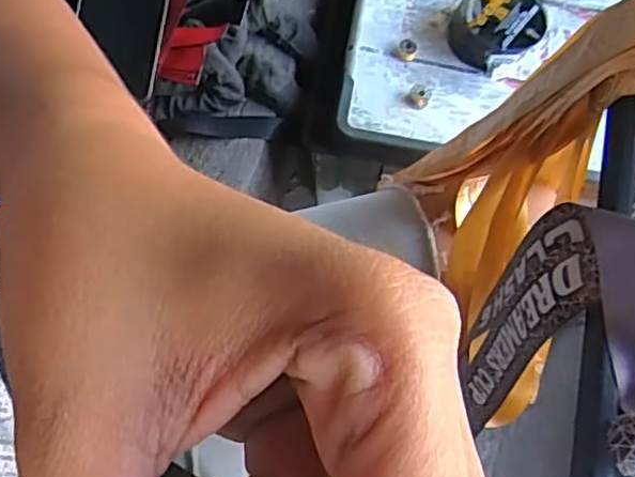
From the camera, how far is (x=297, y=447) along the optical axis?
0.431 feet

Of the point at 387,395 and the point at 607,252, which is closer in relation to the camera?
the point at 387,395

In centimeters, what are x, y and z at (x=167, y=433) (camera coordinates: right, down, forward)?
(-2.4, 3.1, 10.4)

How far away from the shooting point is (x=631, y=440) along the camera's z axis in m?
0.203

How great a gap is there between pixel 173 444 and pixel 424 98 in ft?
1.806

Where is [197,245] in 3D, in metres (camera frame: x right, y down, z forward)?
(-0.019, 0.001, 0.107)

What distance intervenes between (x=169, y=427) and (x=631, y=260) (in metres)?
0.184

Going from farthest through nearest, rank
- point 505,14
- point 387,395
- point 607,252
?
1. point 505,14
2. point 607,252
3. point 387,395

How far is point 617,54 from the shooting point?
28.4 cm

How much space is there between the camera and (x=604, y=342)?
0.230 meters

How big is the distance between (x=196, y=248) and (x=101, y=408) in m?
0.028

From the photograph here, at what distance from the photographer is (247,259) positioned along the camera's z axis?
0.103m

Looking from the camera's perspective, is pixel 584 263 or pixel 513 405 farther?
pixel 513 405

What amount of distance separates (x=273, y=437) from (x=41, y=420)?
49 millimetres

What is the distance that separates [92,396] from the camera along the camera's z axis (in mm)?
101

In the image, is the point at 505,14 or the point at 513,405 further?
the point at 505,14

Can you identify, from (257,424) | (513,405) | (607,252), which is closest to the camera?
(257,424)

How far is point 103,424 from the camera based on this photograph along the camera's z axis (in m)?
0.100

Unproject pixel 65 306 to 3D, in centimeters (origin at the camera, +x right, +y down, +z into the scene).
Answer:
(-4.0, 1.1, 10.5)

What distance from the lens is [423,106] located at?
2.041ft

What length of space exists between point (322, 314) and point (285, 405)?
4.4 cm

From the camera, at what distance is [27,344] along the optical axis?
105 mm
